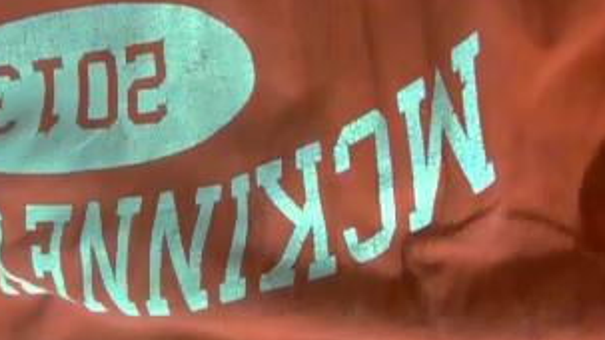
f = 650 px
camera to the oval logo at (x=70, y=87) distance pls 0.225 metres.
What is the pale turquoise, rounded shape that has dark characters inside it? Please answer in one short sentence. It is an oval printed logo.
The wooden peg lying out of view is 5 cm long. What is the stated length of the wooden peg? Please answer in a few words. 5 cm
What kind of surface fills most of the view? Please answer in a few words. Reddish-orange fabric
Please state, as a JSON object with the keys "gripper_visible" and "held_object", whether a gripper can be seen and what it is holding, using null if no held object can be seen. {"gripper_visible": false, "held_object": null}
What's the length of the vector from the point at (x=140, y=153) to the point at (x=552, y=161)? 0.132 metres.
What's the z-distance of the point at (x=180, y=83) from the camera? 0.215 metres.
